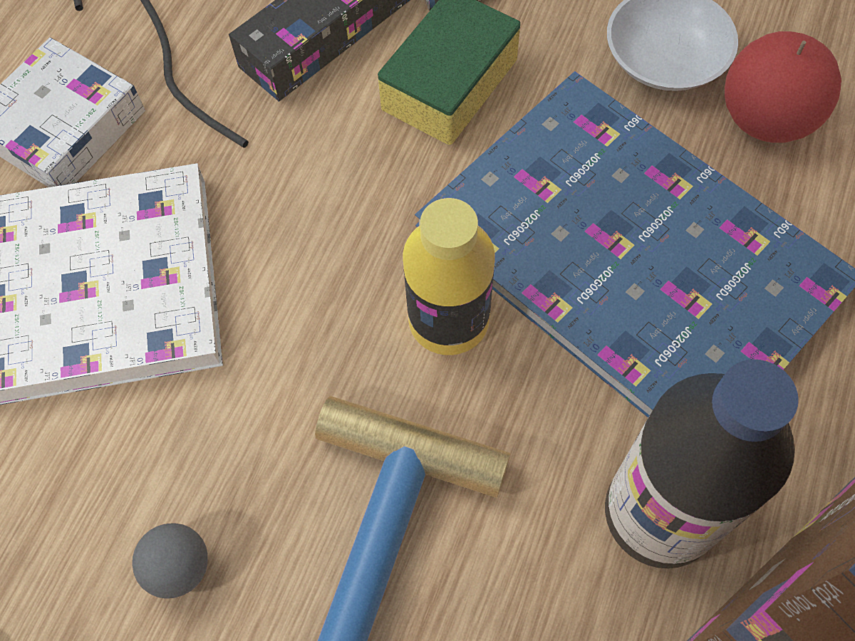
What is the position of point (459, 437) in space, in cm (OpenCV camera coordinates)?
(1.8, 6.7, 54.1)

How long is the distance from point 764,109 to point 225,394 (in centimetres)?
38.3

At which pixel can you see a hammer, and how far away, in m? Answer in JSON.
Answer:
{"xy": [393, 498], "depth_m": 0.522}

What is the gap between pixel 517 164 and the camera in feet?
2.055

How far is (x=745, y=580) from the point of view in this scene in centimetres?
52.4

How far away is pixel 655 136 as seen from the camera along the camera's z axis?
634 millimetres

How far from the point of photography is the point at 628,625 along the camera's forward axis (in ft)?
1.690

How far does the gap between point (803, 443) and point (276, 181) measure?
0.373m

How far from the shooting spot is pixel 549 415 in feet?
1.861

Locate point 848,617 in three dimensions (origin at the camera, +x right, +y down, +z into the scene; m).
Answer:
(0.133, 0.094, 0.301)

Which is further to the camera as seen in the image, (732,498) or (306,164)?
(306,164)

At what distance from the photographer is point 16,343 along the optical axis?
1.874 feet

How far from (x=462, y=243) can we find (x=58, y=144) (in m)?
0.304

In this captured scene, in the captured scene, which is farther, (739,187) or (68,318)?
(739,187)

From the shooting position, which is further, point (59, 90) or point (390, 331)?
point (59, 90)

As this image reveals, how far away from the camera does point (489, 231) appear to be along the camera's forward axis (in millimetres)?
605

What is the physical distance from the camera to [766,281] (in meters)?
0.586

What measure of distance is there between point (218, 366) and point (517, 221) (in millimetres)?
210

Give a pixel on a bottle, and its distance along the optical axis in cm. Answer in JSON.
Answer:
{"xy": [449, 278], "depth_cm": 50.5}
